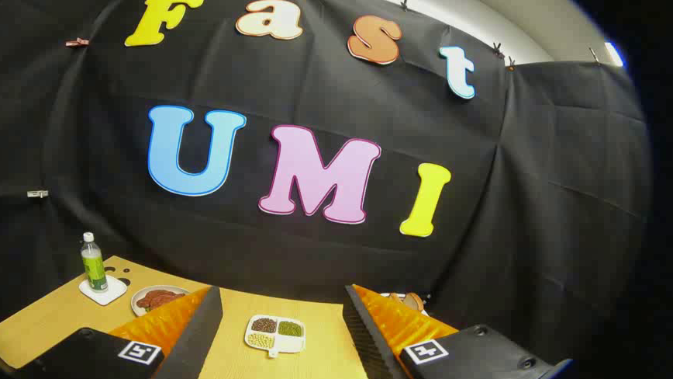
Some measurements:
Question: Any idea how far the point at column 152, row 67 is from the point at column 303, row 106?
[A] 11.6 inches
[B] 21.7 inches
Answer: [B] 21.7 inches

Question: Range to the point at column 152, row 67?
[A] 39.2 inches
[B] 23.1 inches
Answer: [B] 23.1 inches

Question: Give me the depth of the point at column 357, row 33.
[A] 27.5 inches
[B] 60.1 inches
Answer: [A] 27.5 inches

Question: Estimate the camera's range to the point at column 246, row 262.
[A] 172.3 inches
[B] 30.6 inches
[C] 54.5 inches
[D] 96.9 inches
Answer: [B] 30.6 inches

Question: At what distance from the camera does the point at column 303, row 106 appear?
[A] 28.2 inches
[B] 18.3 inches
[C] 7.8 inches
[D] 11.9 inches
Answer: [A] 28.2 inches

